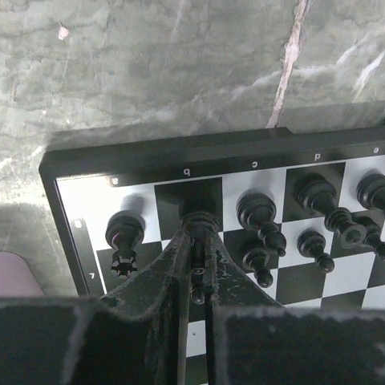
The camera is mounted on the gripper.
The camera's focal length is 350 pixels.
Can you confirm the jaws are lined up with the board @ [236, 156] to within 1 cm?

no

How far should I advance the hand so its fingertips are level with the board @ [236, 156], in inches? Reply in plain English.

The axial distance from the jaws to the board @ [236, 156] is 1.3 in.

